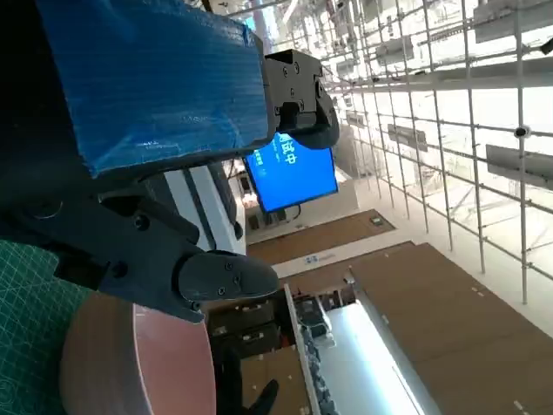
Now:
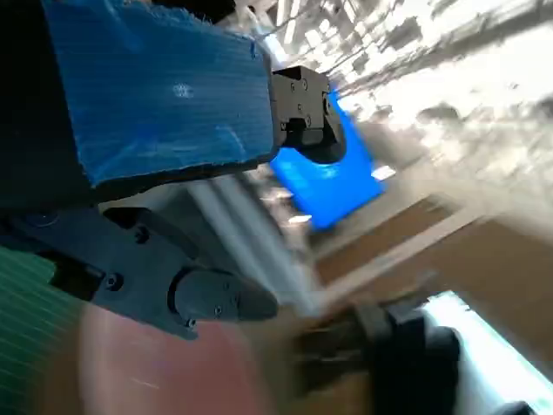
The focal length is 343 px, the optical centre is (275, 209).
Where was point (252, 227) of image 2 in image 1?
[205, 193]
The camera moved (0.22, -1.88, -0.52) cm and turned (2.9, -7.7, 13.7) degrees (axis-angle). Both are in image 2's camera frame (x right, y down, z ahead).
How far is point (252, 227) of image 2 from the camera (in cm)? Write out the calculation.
Match in image 1: (205, 193)
Lens distortion: small
With the camera's turn undone = (205, 193) rotated by (-2.9, 7.7, -13.7) degrees = (252, 222)
Disparity in y = 222 - 227 = -5 px, too small to triangulate
Estimated depth ≈ 119.6 cm
